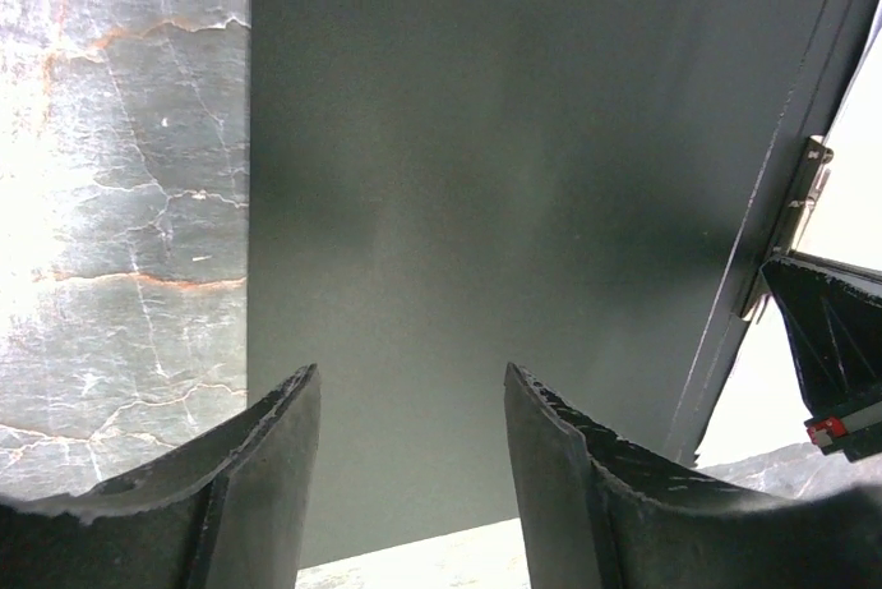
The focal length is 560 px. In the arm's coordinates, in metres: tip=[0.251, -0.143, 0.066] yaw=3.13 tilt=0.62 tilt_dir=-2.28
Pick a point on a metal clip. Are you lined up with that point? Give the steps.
Metal clip: at (811, 173)
Where the gripper would land if lowered straight down: (345, 299)
Offset right in the image ≈ 0.243 m
Offset up in the image ≈ 0.029 m
Image right, in the arm's axes = (cos(yaw), sin(yaw)) = (cos(3.13), sin(3.13)) = (-1.000, 0.012)
Image up, in the arm's axes = (-sin(yaw), cos(yaw)) = (-0.012, -1.000)
Move = offset right × image right + offset up × image up = 0.243 × (-1.000, 0.012) + 0.029 × (-0.012, -1.000) = (-0.243, -0.026) m
Goal = tip + move = (0.251, -0.143) + (-0.243, -0.026) = (0.008, -0.169) m
Distance to move = √((-0.243)² + (-0.026)²) = 0.244 m
Lined up (within 0.02 m)? 0.244 ≥ 0.02, so no
